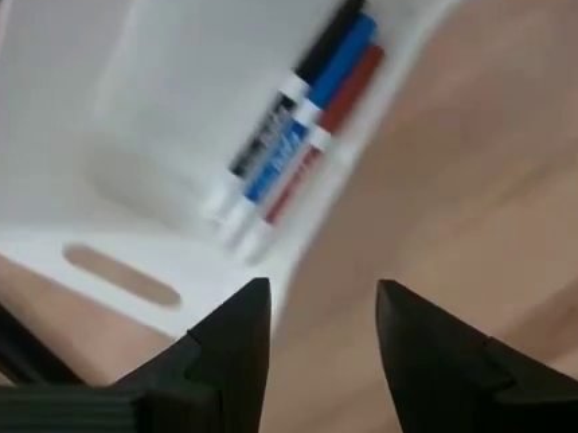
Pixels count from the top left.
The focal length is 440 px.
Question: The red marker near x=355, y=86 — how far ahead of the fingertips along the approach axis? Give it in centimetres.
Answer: That'd be 12.7 cm.

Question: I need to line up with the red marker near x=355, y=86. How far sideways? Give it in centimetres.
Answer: 2.1 cm right, approximately.

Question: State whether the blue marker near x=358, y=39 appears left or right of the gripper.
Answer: Should be right.

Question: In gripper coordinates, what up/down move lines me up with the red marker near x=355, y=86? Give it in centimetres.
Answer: Move the gripper 4.7 cm up.

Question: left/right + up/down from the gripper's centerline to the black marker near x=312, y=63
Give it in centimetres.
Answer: Correction is 0.0 cm left and 5.8 cm up.

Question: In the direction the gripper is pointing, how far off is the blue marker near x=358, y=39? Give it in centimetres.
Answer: Still 12.6 cm.

